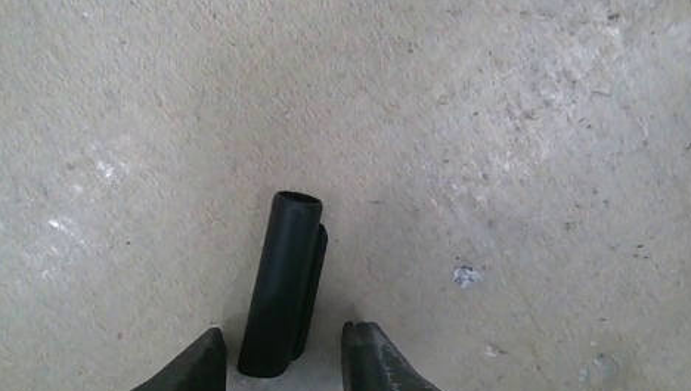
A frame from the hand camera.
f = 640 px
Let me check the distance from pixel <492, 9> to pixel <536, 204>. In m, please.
0.045 m.
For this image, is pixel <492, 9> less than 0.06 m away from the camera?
No.
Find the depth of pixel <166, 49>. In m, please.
0.132 m.
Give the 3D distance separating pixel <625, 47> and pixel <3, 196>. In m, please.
0.140 m.
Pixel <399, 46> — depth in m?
0.137 m.
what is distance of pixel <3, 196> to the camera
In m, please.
0.136 m.
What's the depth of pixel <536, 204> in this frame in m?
0.148 m.
